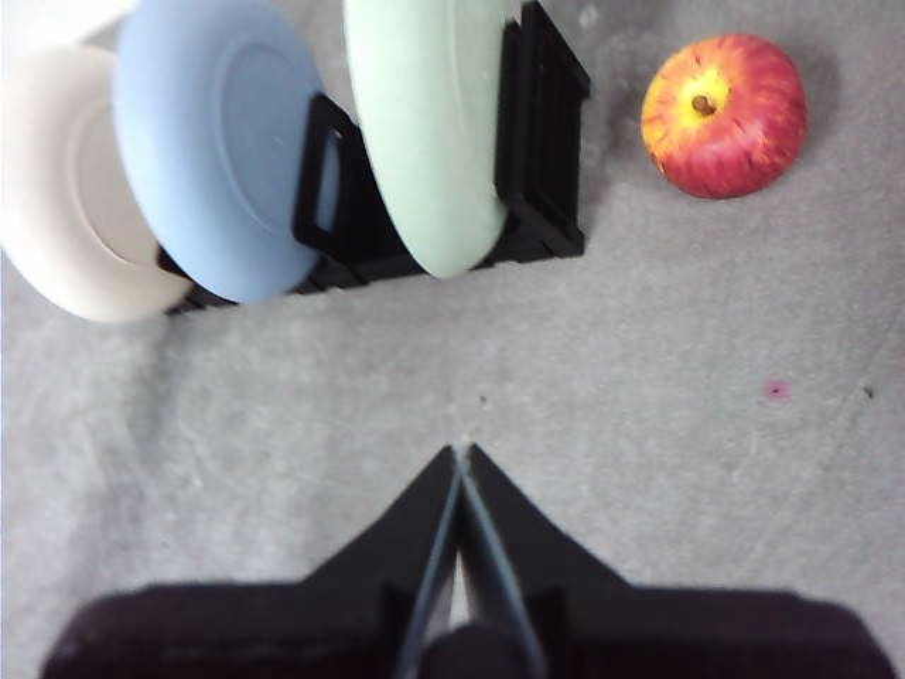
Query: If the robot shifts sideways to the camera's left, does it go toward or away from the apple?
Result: away from
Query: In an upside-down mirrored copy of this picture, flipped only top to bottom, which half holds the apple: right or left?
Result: right
